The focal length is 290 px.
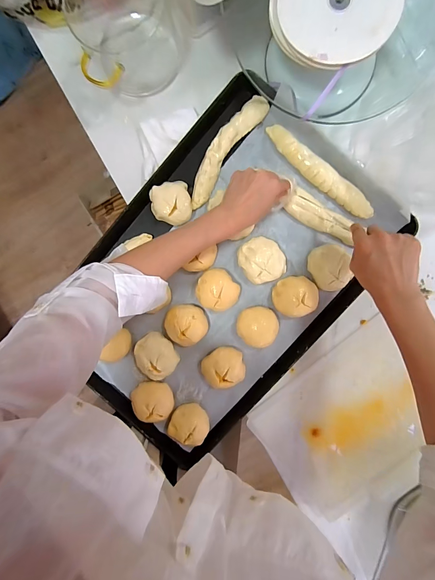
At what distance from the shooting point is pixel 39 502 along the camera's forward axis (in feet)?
0.574

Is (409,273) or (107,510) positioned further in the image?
(409,273)

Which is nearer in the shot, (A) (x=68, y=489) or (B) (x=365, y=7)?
(A) (x=68, y=489)

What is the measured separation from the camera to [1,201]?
137.6cm

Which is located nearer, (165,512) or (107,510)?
(107,510)

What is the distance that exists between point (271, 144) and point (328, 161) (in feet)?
0.338

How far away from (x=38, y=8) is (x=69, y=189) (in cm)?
98.7

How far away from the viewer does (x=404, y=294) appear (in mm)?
349

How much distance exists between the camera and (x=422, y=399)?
319 millimetres

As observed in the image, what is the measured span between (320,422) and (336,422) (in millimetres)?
29

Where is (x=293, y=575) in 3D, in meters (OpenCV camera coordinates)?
(0.056, 0.210, 0.213)

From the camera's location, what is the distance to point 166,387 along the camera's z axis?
53.8 centimetres

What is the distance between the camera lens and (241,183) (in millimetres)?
408

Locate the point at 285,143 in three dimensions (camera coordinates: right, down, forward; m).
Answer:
(0.114, -0.247, 0.488)

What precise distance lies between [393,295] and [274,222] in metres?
0.232

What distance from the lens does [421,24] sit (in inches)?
17.71

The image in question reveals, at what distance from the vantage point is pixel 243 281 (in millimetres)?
528

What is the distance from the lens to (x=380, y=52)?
0.479m

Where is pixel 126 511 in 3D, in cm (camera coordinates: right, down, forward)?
(-6.5, 15.9, 20.8)

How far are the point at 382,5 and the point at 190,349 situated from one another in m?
0.569

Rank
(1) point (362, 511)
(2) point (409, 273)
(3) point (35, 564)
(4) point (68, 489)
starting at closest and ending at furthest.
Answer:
(3) point (35, 564) → (4) point (68, 489) → (2) point (409, 273) → (1) point (362, 511)

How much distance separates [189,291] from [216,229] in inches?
6.45

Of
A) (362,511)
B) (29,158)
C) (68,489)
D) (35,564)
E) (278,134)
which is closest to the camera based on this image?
(35,564)
